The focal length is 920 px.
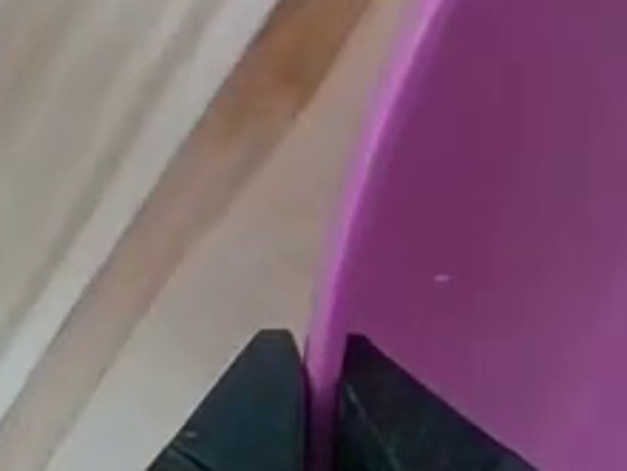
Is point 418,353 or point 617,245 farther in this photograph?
point 617,245

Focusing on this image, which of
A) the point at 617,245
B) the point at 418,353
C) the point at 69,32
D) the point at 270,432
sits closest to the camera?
the point at 270,432

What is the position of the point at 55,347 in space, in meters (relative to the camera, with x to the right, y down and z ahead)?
(-0.049, 0.021, 0.171)

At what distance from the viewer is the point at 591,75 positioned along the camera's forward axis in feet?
0.429

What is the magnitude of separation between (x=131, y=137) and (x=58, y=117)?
14mm

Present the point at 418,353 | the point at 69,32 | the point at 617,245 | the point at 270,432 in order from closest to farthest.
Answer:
the point at 270,432 < the point at 418,353 < the point at 617,245 < the point at 69,32

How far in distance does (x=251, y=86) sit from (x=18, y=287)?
0.058 metres

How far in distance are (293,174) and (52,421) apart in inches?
2.61

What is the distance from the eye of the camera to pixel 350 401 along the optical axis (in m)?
0.087

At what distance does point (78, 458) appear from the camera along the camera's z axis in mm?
175

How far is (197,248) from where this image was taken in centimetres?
17.6

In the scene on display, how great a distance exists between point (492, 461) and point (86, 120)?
114 millimetres

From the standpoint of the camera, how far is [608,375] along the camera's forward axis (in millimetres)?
145

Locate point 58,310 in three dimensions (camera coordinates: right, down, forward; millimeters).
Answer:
(-48, 14, 170)

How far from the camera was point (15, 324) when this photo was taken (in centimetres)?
16.8

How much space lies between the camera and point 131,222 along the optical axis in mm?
171

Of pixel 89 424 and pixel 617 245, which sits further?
pixel 89 424

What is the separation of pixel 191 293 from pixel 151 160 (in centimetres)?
2.7

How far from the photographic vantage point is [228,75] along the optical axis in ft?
0.565

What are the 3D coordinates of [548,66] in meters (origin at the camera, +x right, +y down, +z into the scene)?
(0.032, -0.023, 0.127)

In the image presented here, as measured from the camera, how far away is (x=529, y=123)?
12.9cm

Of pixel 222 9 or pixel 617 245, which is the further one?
pixel 222 9

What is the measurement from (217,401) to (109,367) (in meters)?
0.095
